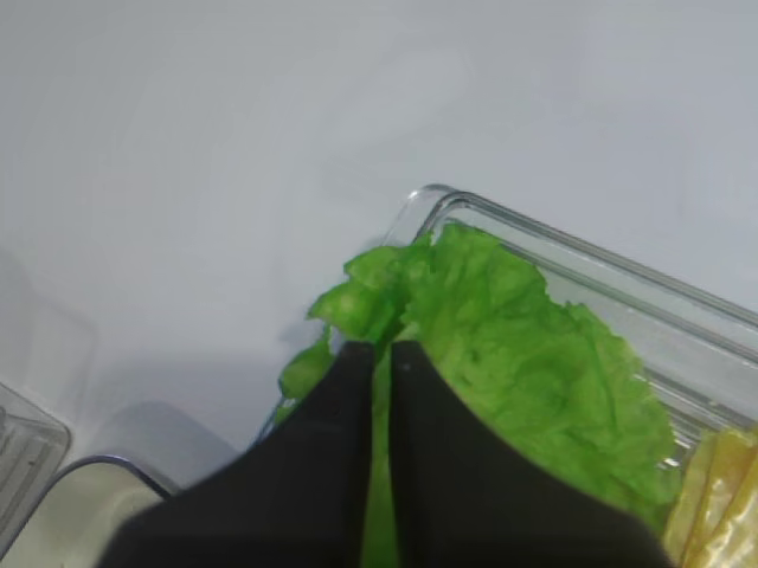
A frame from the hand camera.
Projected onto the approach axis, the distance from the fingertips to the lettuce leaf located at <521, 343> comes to 54 millimetres.
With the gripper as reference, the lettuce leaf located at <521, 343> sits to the right.
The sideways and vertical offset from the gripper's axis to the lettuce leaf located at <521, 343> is 44 millimetres to the right and 21 millimetres down.
